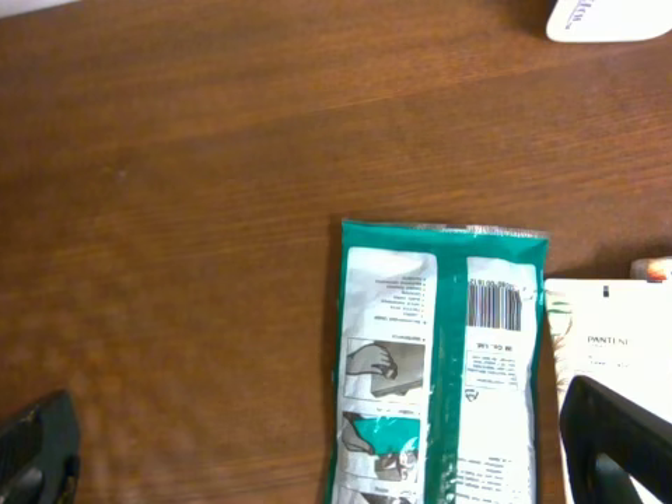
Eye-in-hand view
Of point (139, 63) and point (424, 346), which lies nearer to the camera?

point (424, 346)

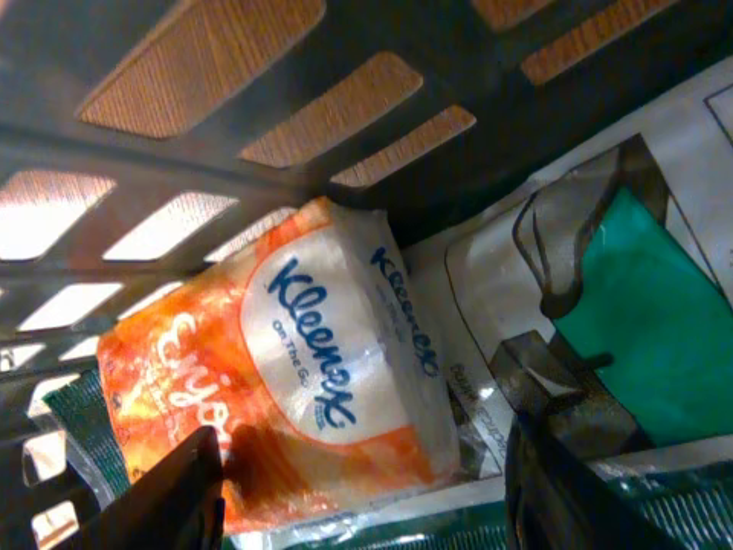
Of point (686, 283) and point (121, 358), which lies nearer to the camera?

point (686, 283)

